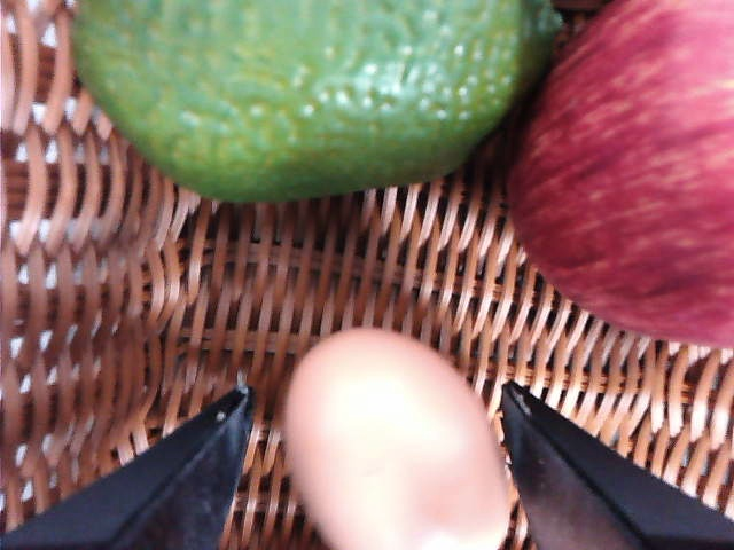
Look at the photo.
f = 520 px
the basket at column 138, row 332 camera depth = 5 in
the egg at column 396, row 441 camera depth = 4 in
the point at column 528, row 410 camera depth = 4 in
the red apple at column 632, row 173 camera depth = 3 in
